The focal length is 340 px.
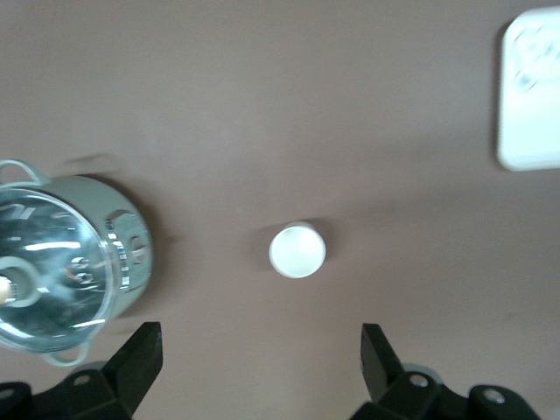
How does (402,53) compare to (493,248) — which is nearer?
(402,53)

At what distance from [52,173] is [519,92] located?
2.494 ft

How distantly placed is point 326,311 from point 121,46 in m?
0.548

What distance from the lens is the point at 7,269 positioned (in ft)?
1.378

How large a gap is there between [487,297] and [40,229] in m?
0.718

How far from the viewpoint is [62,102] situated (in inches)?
21.61

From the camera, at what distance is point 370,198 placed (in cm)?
55.2

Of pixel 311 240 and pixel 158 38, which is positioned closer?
pixel 311 240

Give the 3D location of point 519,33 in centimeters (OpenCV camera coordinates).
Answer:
(34.5, -26.3, 49.1)

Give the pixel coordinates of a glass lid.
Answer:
(62,262)

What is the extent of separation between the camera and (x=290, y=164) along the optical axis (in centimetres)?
54.9

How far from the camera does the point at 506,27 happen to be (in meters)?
0.493

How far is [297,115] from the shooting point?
0.533 meters

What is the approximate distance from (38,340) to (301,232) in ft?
1.378

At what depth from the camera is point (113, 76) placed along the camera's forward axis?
53.6 centimetres

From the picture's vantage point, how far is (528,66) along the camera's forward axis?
0.499m

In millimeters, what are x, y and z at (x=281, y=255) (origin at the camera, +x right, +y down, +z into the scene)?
(-2, 61, 496)

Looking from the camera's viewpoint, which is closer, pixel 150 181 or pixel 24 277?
pixel 24 277
